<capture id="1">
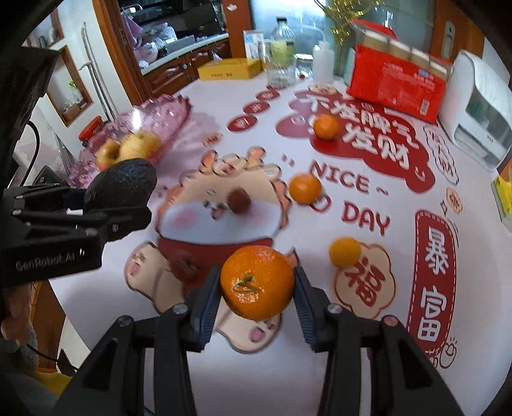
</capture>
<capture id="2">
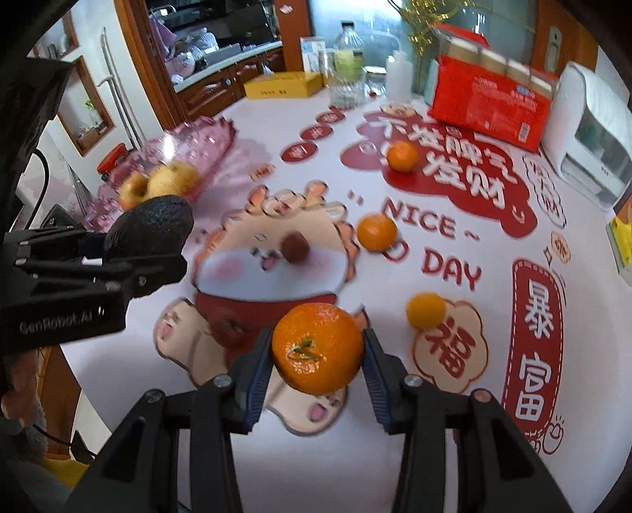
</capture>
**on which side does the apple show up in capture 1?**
Left

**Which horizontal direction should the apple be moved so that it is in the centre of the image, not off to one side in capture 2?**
Right

